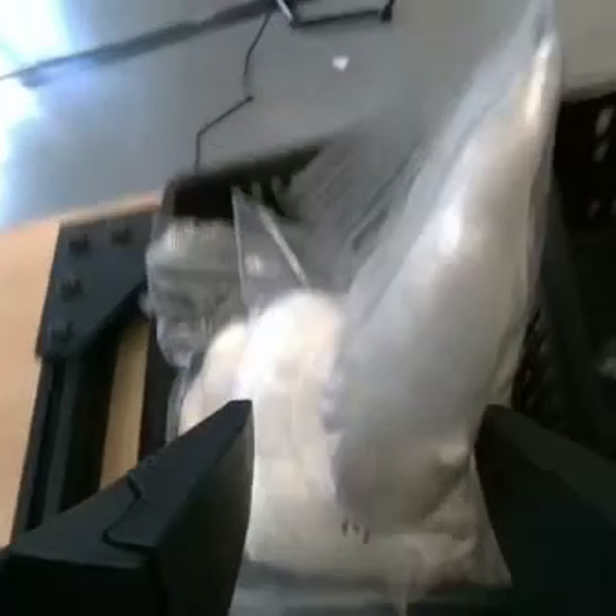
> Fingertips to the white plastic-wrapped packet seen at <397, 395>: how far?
Close to 0.5in.
